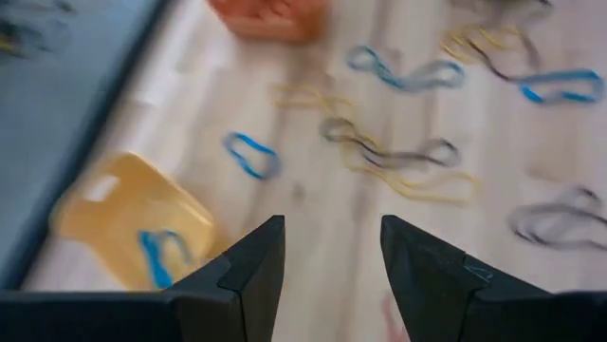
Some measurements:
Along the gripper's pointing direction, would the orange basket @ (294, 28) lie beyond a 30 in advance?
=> nope
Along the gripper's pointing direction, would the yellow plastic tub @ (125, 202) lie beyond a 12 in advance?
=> nope
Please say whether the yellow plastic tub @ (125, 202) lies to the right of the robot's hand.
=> nope
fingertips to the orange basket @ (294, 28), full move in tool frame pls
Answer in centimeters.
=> left 2.6, then up 9.4, then forward 31.8
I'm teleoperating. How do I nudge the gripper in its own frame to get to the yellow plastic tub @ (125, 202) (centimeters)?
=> left 21.6, then down 9.4, then forward 21.7
